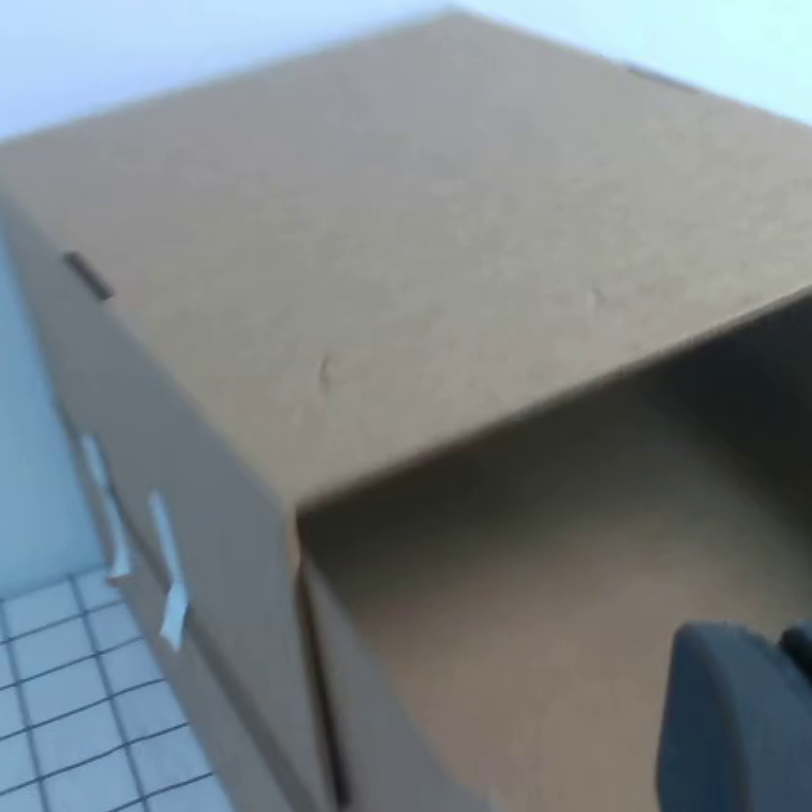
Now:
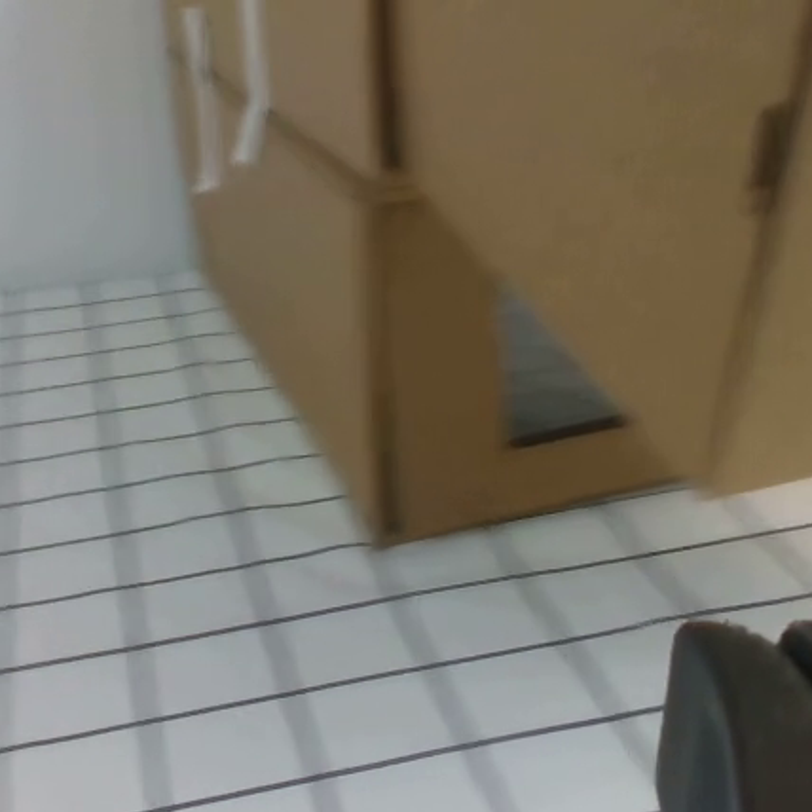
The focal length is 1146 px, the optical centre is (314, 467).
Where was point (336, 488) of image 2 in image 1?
out of view
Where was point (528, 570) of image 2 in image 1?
out of view
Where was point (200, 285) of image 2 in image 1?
[117, 596]
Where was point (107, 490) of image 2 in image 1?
out of view
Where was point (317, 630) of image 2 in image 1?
out of view
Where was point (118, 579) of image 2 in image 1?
out of view
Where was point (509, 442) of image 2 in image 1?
out of view
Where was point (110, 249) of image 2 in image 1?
[21, 569]
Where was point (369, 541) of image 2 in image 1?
out of view
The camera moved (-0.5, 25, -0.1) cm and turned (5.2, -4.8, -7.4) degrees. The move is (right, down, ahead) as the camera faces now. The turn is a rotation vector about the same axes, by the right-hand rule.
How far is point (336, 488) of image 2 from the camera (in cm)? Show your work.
In image 1: out of view, so can't triangulate
Estimated depth ≈ 49.5 cm
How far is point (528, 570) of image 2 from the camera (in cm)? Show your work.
In image 1: out of view, so can't triangulate
Estimated depth ≈ 43.2 cm
